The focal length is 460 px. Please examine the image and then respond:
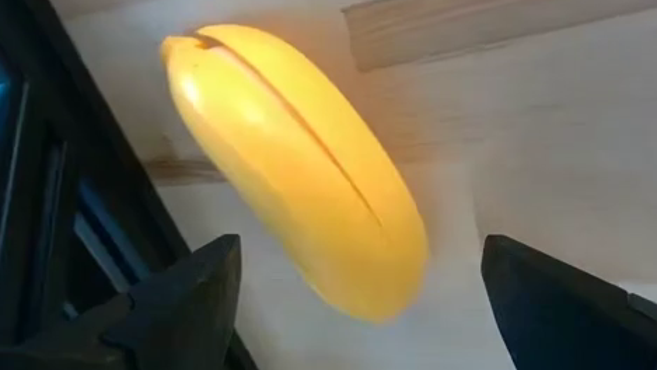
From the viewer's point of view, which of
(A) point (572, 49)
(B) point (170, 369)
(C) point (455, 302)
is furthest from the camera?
(C) point (455, 302)

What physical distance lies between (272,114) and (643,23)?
76 millimetres

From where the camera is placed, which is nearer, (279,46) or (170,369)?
(170,369)

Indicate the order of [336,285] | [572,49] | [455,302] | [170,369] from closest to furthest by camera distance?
[170,369] → [572,49] → [336,285] → [455,302]

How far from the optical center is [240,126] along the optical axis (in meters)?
0.097

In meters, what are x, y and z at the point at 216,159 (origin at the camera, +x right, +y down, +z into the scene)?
(-0.026, -0.006, 0.106)

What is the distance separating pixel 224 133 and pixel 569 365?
80 mm

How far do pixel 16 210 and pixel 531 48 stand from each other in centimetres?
13.1

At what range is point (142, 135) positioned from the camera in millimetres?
146

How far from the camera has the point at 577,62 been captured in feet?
0.310

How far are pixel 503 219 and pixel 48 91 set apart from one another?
0.131 metres

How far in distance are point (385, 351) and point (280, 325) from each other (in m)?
0.043

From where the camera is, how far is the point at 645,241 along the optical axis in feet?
0.375

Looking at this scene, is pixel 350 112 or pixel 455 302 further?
pixel 455 302

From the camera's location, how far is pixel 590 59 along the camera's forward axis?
0.094 m

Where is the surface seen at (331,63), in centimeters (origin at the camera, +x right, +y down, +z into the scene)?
(0.1, -3.0, 11.2)

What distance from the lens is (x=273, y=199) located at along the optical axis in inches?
4.09

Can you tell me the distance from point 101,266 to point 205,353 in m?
0.100

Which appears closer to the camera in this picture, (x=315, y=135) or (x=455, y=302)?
(x=315, y=135)

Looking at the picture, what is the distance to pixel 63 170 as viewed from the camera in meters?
0.130

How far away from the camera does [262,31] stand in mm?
106

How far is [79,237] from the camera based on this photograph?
0.156 metres

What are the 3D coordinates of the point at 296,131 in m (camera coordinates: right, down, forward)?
(-0.007, -0.011, 0.096)
